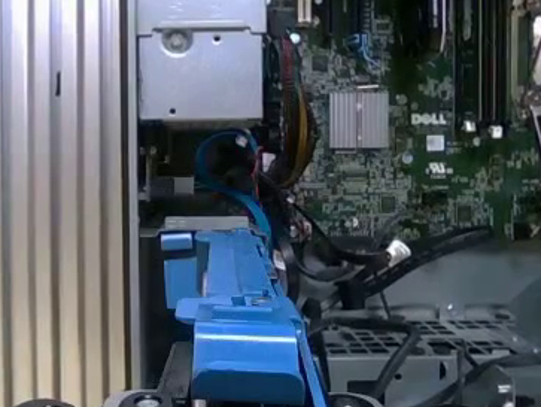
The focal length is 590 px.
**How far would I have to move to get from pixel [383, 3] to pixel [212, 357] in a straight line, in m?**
Around 0.389 metres, point to point.

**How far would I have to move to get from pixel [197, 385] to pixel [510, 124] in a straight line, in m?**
Around 0.407 metres, point to point.

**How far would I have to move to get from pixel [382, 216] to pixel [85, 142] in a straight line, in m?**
Around 0.235 metres, point to point.

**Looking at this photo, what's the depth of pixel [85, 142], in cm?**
It's about 44.8 centimetres away.

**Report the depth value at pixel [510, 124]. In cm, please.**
The camera is 45.8 centimetres from pixel [510, 124].

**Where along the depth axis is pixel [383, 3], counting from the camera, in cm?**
It's 44.6 centimetres away.

